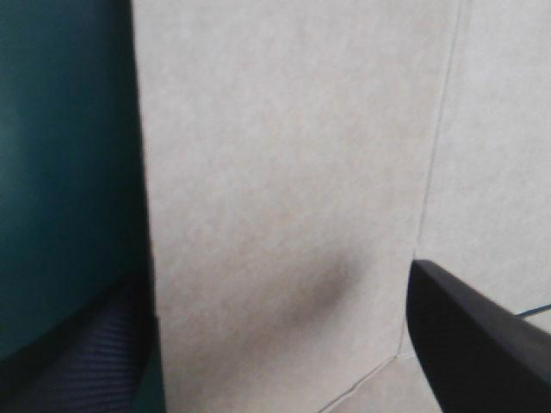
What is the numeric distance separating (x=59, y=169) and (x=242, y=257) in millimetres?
48

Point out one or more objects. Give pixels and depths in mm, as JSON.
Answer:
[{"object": "teal-green cover", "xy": [60, 129], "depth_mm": 99}]

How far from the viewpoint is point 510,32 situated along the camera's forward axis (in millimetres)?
136

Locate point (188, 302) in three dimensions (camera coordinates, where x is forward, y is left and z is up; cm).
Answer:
(10.4, 2.0, -2.8)

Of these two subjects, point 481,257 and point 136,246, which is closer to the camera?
point 136,246

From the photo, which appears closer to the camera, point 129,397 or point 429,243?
point 129,397

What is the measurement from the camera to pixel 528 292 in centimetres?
19.5

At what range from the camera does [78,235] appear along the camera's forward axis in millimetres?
109

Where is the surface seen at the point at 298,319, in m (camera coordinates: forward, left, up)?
(0.128, -0.008, -0.040)

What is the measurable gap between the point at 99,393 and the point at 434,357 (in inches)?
2.98

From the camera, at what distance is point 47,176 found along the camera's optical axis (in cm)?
10.1

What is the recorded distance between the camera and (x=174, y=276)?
99mm

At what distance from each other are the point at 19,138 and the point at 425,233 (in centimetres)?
12.6

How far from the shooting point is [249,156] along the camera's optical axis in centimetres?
10.0

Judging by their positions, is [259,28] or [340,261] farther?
[340,261]

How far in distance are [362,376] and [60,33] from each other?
144 mm

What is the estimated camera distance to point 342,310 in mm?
138

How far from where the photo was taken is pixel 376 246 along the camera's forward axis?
0.138 meters
